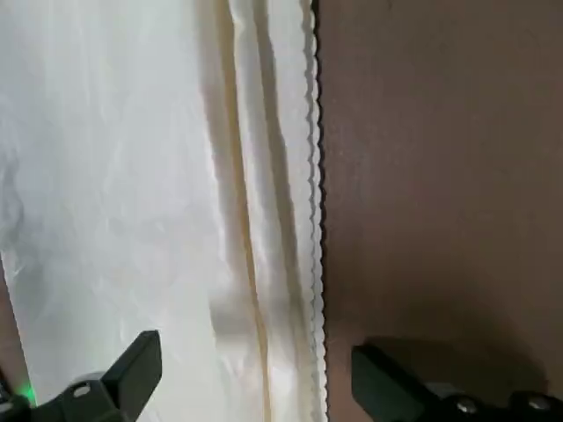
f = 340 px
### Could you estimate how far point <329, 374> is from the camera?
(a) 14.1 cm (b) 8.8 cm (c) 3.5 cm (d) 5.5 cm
a

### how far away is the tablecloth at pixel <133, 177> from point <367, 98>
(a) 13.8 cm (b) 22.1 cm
a

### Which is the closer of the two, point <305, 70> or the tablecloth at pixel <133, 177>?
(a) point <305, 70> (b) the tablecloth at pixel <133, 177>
a

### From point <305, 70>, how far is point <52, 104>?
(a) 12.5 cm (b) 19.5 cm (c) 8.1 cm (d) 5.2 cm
b

